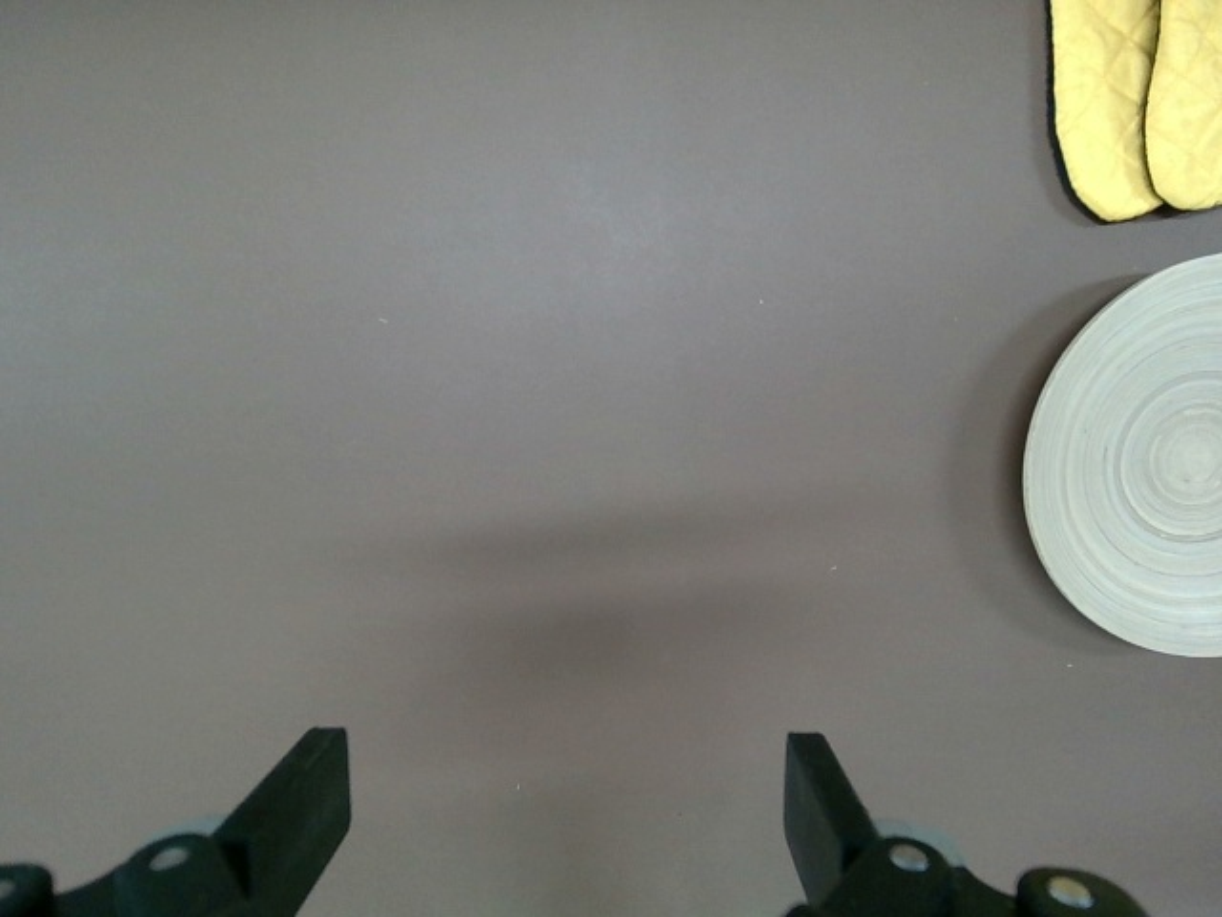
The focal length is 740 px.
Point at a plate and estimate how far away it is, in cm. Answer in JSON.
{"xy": [1121, 463], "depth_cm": 55.0}
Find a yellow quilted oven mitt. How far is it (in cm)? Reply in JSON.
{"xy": [1104, 39], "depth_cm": 50.7}
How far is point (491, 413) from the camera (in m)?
0.56
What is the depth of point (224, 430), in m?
0.56
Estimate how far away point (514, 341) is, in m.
0.55
